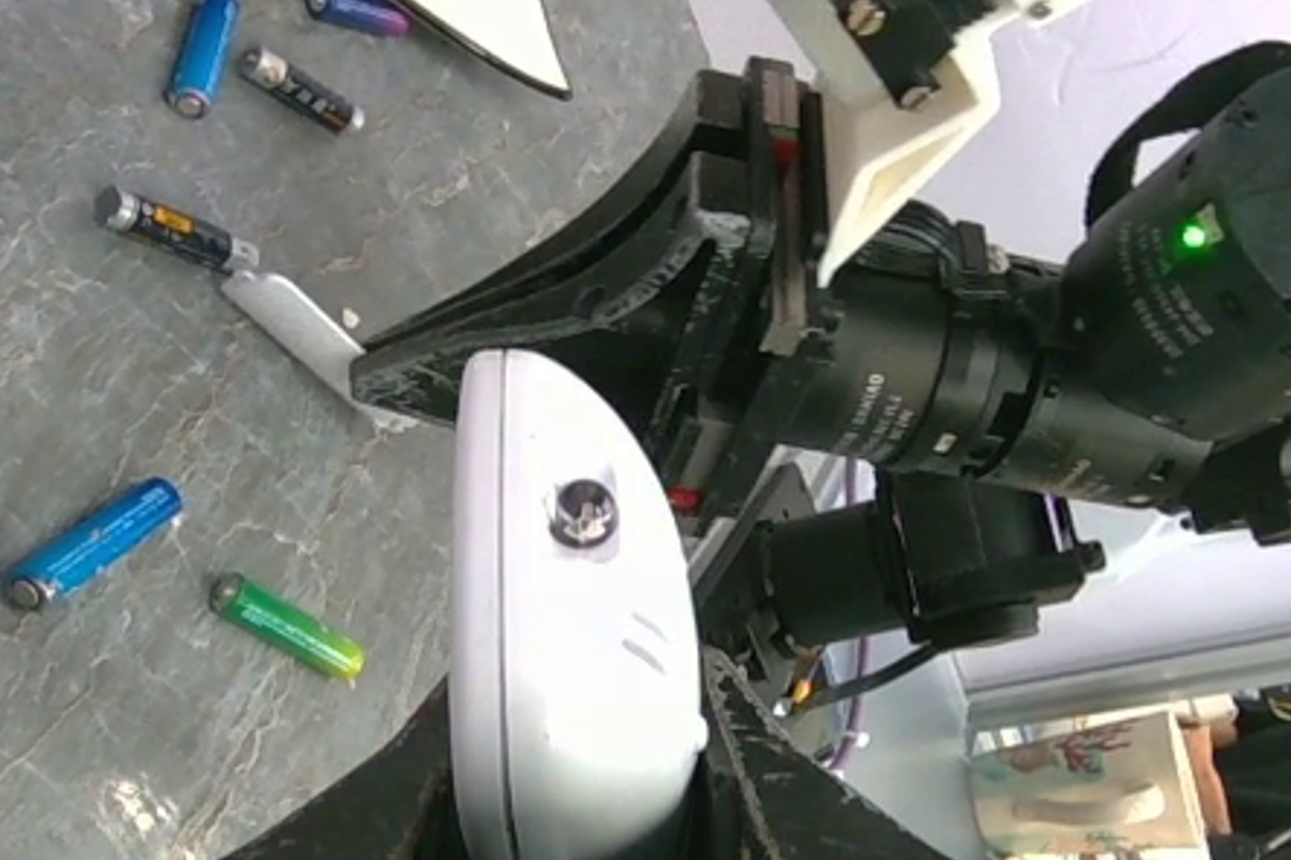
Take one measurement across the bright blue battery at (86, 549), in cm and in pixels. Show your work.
Actual span ≈ 4.3 cm
Edges: (11, 601), (174, 489)
Span in pixels = √((174 − 11)² + (601 − 489)²) = 198 px
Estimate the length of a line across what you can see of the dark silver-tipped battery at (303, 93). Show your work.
Actual span ≈ 4.2 cm
Edges: (242, 55), (358, 128)
Span in pixels = √((358 − 242)² + (128 − 55)²) = 137 px
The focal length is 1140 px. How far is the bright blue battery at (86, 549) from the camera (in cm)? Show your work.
Depth = focal length × actual span / span in pixels = 1140 × 4.3 / 198 = 24.8 cm
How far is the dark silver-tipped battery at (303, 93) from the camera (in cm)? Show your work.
Depth = focal length × actual span / span in pixels = 1140 × 4.2 / 137 = 34.9 cm
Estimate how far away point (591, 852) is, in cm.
8.8
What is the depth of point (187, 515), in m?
0.27
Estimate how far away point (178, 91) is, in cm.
29.1
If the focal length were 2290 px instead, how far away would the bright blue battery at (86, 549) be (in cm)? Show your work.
Depth = focal length × actual span / span in pixels = 2290 × 4.3 / 198 = 49.7 cm
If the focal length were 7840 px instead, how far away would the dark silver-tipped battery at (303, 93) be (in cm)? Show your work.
Depth = focal length × actual span / span in pixels = 7840 × 4.2 / 137 = 240.4 cm
